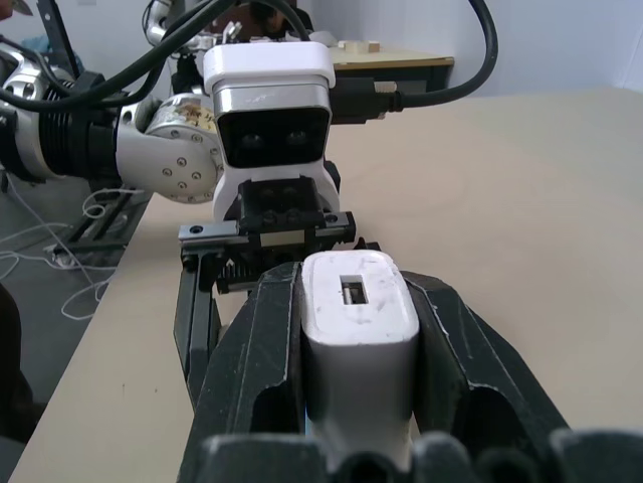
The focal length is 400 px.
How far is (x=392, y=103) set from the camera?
0.551ft

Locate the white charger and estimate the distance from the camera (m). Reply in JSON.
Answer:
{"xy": [359, 311], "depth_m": 0.075}

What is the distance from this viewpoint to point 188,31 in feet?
0.505

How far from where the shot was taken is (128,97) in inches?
8.79

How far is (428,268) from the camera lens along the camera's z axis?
0.772 feet

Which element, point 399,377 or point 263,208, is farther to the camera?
point 263,208

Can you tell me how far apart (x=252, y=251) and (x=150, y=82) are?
0.106m

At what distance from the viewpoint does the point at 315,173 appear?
0.613ft

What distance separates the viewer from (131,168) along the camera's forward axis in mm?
238

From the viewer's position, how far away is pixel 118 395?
0.166m

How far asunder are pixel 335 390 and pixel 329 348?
0.033 feet

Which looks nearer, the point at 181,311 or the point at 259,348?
the point at 259,348

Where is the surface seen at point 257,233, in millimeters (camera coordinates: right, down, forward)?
(-25, -3, 170)

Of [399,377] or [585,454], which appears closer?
[585,454]

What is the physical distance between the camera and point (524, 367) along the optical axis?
6.2 cm

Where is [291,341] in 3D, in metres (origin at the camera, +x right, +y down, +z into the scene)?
(-0.004, 0.016, 0.064)

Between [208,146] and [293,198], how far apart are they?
9.0 cm

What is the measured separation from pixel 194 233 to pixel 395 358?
124mm
